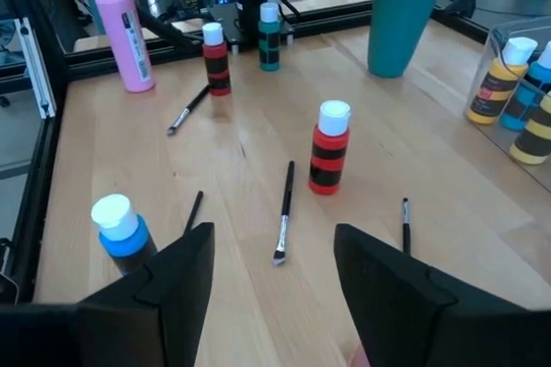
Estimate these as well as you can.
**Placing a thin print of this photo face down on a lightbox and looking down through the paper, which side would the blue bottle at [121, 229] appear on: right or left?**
right

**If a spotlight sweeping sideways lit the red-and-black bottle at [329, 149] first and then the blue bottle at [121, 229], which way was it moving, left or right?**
left

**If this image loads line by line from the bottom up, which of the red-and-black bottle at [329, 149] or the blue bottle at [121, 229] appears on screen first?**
the blue bottle

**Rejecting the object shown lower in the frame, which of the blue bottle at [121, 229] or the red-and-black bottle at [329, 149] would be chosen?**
the red-and-black bottle

